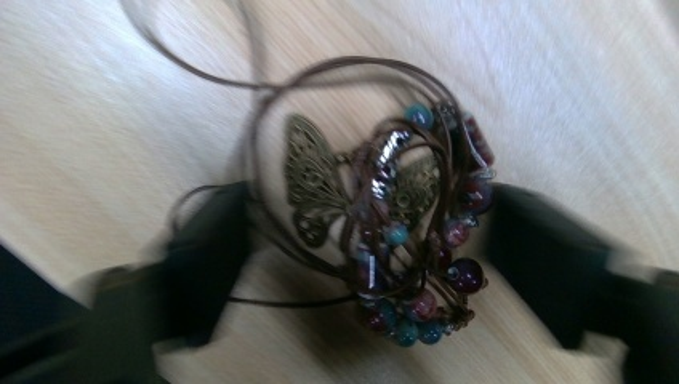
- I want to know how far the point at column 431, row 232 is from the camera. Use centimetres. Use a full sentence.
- Seen from the camera, the point at column 431, row 232 lies at a depth of 8.5 centimetres.
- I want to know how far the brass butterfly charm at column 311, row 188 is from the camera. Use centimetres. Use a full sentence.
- Seen from the camera, the brass butterfly charm at column 311, row 188 lies at a depth of 9.7 centimetres.
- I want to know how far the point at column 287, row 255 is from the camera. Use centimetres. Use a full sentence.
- Seen from the camera, the point at column 287, row 255 lies at a depth of 10.3 centimetres.
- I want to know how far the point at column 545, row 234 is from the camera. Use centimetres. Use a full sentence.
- Seen from the camera, the point at column 545, row 234 lies at a depth of 6.8 centimetres.
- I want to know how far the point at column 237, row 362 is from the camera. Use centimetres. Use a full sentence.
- Seen from the camera, the point at column 237, row 362 lies at a depth of 11.3 centimetres.
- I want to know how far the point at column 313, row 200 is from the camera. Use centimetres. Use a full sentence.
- Seen from the camera, the point at column 313, row 200 lies at a depth of 9.8 centimetres.
